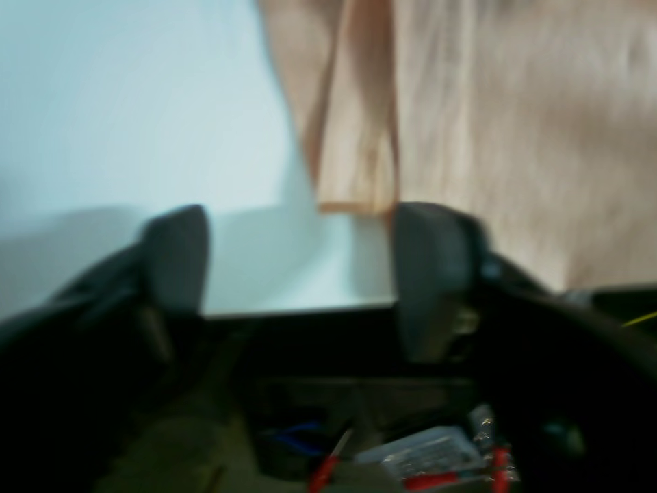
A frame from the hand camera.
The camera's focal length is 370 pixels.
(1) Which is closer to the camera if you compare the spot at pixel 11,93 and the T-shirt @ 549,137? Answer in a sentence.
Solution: Weighing the spot at pixel 11,93 against the T-shirt @ 549,137 for camera distance, the nearer is the T-shirt @ 549,137.
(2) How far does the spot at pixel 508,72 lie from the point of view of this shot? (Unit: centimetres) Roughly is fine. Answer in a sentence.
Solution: From the viewpoint of this photo, the spot at pixel 508,72 is 13 cm away.
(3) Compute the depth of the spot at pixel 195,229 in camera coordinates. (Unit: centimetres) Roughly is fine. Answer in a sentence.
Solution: Seen from the camera, the spot at pixel 195,229 lies at a depth of 10 cm.
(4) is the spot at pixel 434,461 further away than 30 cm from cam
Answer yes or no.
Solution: yes
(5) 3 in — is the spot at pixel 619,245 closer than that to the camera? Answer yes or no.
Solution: no
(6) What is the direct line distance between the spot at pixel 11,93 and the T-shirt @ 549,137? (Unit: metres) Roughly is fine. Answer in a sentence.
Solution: A straight line from the spot at pixel 11,93 to the T-shirt @ 549,137 would be 0.22 m long.
